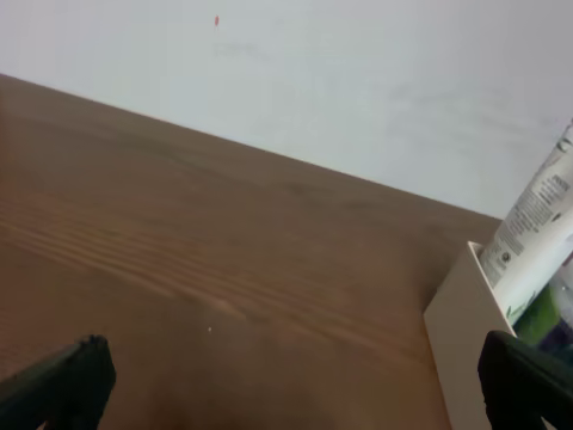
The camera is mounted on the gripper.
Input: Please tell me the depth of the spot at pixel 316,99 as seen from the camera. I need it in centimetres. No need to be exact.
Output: It's roughly 56 centimetres from the lens.
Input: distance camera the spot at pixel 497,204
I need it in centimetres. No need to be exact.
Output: Roughly 61 centimetres.
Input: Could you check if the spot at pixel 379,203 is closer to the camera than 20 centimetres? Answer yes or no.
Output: no
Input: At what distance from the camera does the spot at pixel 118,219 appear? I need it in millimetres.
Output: Its depth is about 386 millimetres.
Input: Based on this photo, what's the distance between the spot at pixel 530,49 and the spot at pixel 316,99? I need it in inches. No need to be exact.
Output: Looks like 11 inches.
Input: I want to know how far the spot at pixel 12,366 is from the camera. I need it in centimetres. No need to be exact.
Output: That's 24 centimetres.
